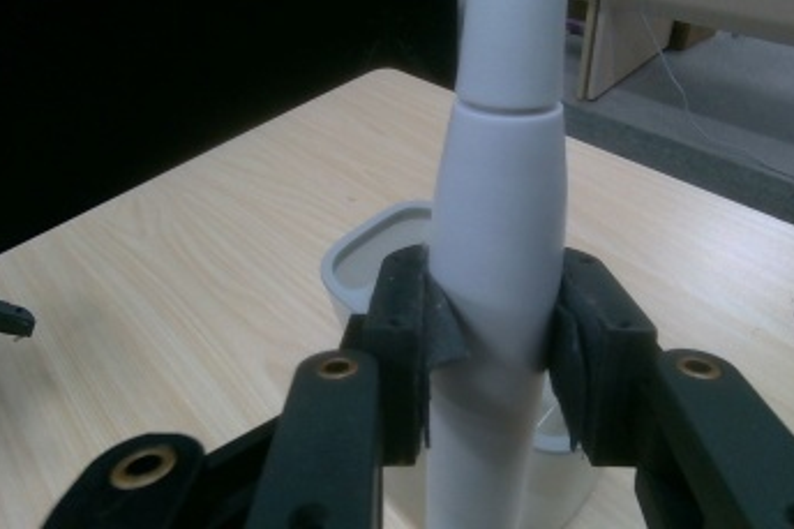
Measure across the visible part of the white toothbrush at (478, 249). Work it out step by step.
True size: about 2.3 cm
Edge pixels: (430, 247), (561, 255)
Size in the image = sqrt((561 - 430)^2 + (255 - 247)^2) = 131 px
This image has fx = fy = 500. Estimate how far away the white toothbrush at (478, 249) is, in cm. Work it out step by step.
Distance from the camera = focal length * true size / size in the image = 500 * 2.3 / 131 = 8.8 cm
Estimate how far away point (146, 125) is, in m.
0.88
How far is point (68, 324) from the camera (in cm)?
37.8
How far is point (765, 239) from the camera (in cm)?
38.9
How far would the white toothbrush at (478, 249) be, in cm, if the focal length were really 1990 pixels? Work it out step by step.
Distance from the camera = focal length * true size / size in the image = 1990 * 2.3 / 131 = 34.9 cm
